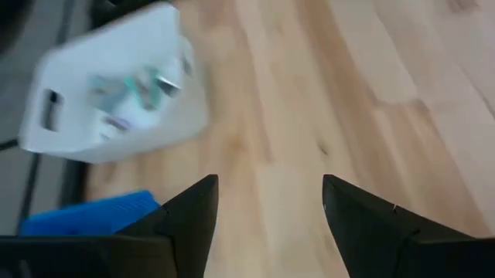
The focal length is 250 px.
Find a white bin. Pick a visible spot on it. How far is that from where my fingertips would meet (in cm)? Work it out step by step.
Where the fingertips would meet: pixel (272, 185), depth ≈ 11.0 cm
White bin: pixel (140, 41), depth ≈ 31.1 cm
Ahead = object depth - fingertip depth = 31.1 - 11.0 = 20.1 cm
Right of the fingertips ≈ -14.6 cm
Down from the fingertips ≈ -14.5 cm
Total distance = sqrt(ahead^2 + right^2 + down^2) = sqrt(20.1^2 + (-14.6)^2 + (-14.5)^2) = 28.8 cm
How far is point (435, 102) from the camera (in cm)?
23.5
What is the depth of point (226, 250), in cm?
24.4
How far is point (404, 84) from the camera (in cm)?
24.9
